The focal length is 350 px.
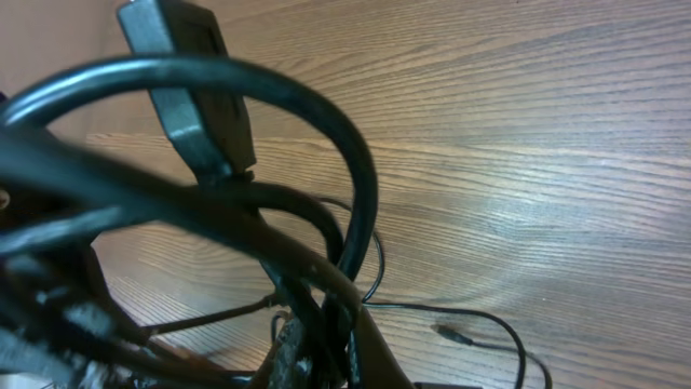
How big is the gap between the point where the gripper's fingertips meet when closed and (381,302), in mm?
322

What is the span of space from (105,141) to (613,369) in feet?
3.128

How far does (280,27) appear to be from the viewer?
545 millimetres

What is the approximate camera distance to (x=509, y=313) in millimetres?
333

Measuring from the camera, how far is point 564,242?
1.042ft

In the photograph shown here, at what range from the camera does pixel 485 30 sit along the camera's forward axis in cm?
38.0

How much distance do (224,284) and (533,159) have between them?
451 millimetres

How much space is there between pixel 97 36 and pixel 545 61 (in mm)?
993

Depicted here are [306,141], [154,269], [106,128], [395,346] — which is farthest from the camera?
[106,128]

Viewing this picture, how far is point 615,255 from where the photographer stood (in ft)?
0.975

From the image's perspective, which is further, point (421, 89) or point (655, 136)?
point (421, 89)

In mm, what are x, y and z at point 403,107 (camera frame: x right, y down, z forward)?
(73, -102, 419)

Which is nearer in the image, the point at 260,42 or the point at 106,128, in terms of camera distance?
the point at 260,42

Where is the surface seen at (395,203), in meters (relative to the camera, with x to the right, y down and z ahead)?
(0.062, 0.013, 0.408)

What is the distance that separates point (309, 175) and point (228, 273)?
0.668 feet

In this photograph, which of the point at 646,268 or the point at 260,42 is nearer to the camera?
the point at 646,268

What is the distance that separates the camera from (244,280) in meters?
0.514

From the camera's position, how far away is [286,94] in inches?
2.53

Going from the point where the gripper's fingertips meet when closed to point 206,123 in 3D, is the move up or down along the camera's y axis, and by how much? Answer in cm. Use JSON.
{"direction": "up", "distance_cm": 5.1}

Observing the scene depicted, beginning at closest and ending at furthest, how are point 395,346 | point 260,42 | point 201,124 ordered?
point 201,124 < point 395,346 < point 260,42

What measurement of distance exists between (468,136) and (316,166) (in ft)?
0.646

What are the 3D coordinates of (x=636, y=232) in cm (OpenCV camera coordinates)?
(24.8, 3.4, 29.2)

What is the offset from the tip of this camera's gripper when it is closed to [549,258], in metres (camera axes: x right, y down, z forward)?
(0.191, 0.026, 0.227)

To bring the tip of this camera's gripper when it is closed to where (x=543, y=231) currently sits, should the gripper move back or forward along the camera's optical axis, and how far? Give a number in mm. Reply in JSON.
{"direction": "forward", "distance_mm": 232}

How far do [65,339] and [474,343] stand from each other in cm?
35.1

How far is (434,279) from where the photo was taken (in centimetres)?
37.4

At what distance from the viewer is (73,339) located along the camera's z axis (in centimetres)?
7.6
